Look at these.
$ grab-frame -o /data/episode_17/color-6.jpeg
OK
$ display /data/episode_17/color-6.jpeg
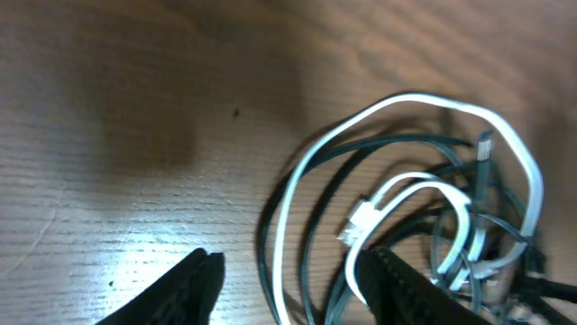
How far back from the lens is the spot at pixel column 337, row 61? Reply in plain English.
The spot at pixel column 337, row 61 has a depth from the camera of 0.146 metres.
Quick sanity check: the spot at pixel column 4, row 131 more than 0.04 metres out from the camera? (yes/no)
yes
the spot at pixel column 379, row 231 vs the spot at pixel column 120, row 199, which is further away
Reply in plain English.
Ranking the spot at pixel column 379, row 231 and the spot at pixel column 120, row 199 by depth, the farther comes out as the spot at pixel column 379, row 231.
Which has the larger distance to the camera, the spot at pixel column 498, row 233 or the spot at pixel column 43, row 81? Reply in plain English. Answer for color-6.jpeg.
Comparing the spot at pixel column 498, row 233 with the spot at pixel column 43, row 81, the object at greater depth is the spot at pixel column 498, row 233.
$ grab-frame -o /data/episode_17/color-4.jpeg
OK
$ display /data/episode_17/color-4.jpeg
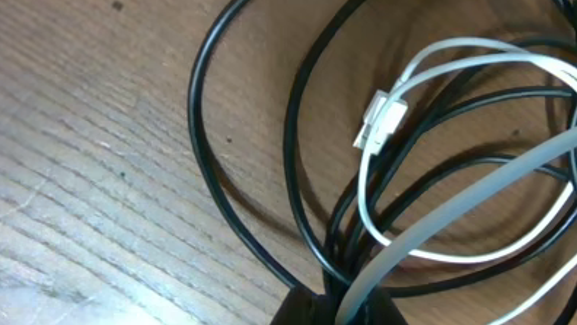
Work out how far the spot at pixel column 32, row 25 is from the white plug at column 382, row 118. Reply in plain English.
The white plug at column 382, row 118 lies at a distance from the spot at pixel column 32, row 25 of about 0.136 metres.
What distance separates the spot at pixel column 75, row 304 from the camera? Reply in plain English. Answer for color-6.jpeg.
By my estimate, the spot at pixel column 75, row 304 is 0.116 metres from the camera.
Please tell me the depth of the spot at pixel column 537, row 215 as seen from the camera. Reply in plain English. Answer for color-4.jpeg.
The z-distance from the camera to the spot at pixel column 537, row 215 is 0.214 metres.
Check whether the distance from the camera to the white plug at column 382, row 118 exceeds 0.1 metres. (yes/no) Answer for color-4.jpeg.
yes
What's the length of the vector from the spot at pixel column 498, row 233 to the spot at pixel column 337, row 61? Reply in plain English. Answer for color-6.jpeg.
The estimated distance from the spot at pixel column 337, row 61 to the spot at pixel column 498, row 233 is 0.190 metres.
